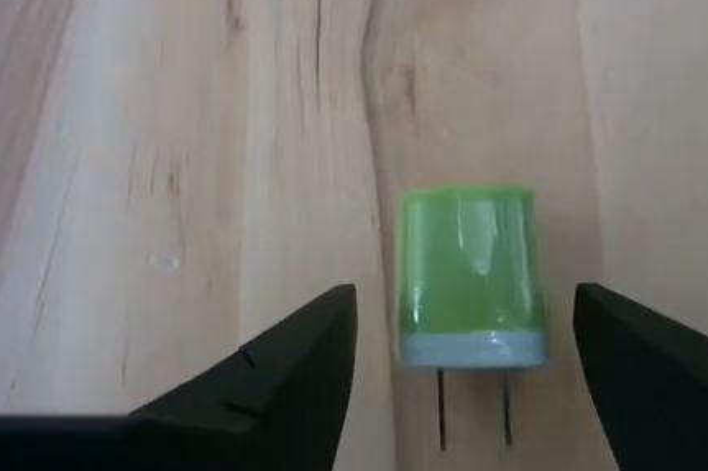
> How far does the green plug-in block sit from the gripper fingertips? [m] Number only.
0.013
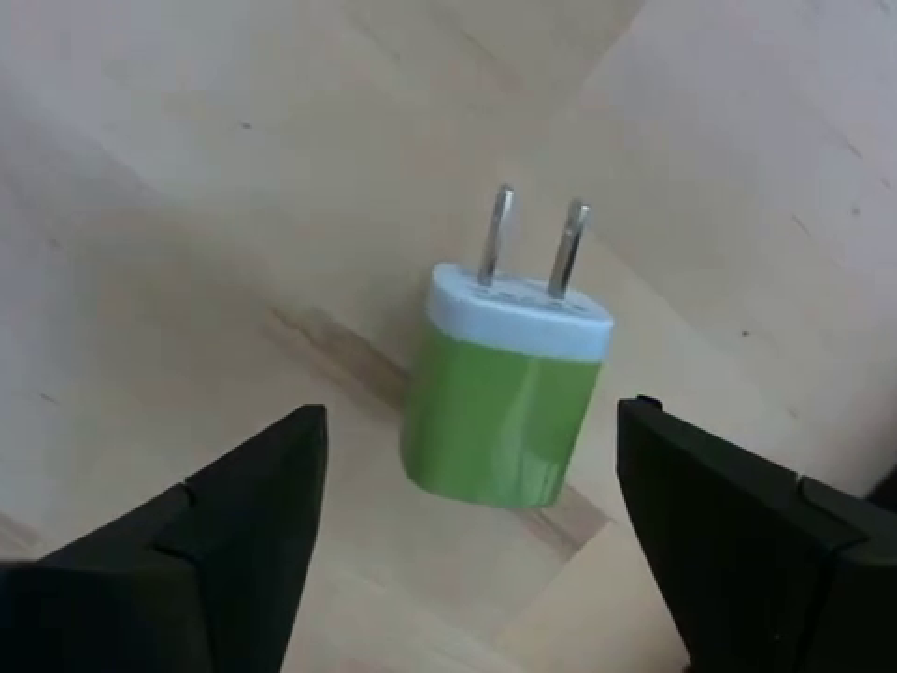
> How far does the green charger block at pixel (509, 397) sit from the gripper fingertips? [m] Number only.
0.008
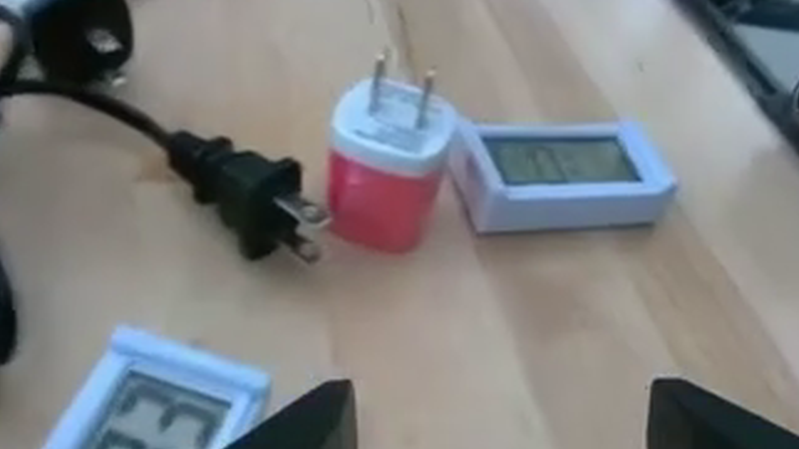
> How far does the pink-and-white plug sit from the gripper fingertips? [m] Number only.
0.100
